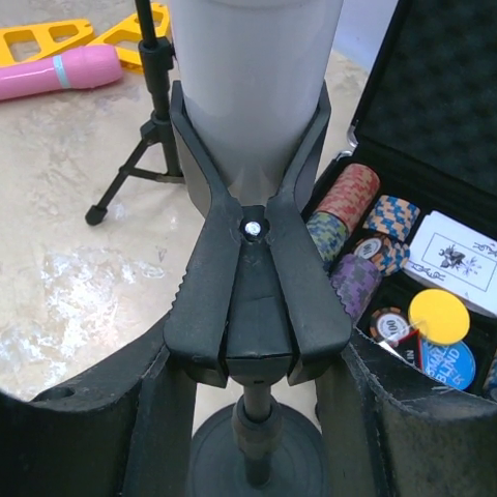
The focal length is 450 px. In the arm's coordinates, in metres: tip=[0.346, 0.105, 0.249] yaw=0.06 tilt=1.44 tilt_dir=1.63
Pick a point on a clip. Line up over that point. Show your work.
Clip: at (257, 279)
Where the gripper would land: (255, 334)
Gap right in the image ≈ 0.000 m
Gap up in the image ≈ -0.001 m
Image right, in the arm's axes = (cos(yaw), sin(yaw)) = (cos(0.06), sin(0.06)) = (0.998, 0.060)
Image up, in the arm's axes = (-sin(yaw), cos(yaw)) = (-0.060, 0.998)
Move = gap right · image right + gap up · image up = 0.000 · (0.998, 0.060) + (-0.001) · (-0.060, 0.998) = (0.000, -0.001) m
Target = tip + move = (0.346, 0.105) + (0.000, -0.001) = (0.346, 0.104) m
Distance to move = √(0.000² + (-0.001)²) = 0.001 m
Lined up before moving (within 0.02 m)? 0.001 < 0.02, so yes
